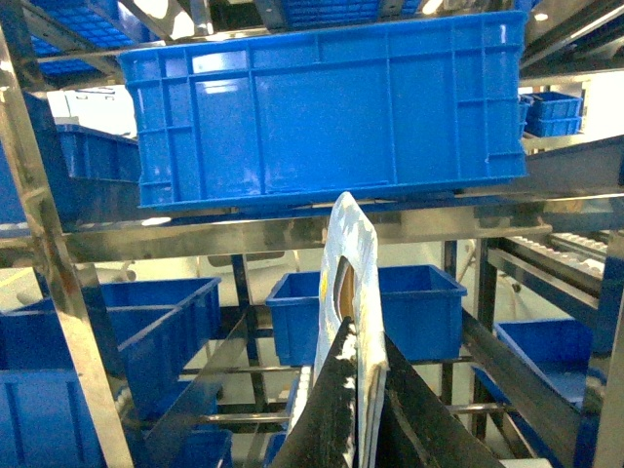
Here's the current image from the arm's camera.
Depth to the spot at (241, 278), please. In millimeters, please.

1170

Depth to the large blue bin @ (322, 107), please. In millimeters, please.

409

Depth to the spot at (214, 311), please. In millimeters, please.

1152

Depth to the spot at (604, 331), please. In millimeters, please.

450

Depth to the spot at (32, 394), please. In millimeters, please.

635

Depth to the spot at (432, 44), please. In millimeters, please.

395

